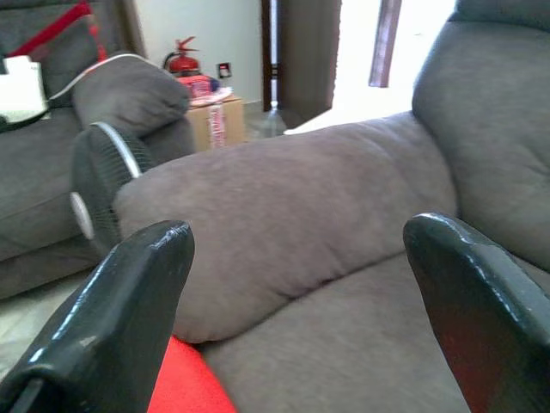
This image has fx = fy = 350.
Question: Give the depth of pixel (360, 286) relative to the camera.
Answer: 49.3 centimeters

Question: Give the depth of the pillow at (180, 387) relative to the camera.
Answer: 37.0 centimeters

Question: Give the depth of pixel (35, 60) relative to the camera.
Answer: 105.5 centimeters

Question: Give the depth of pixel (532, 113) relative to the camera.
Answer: 52.7 centimeters

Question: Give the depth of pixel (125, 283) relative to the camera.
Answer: 6.5 centimeters

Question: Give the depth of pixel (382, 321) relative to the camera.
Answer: 43.8 centimeters

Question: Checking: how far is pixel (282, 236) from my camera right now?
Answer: 46.5 centimeters

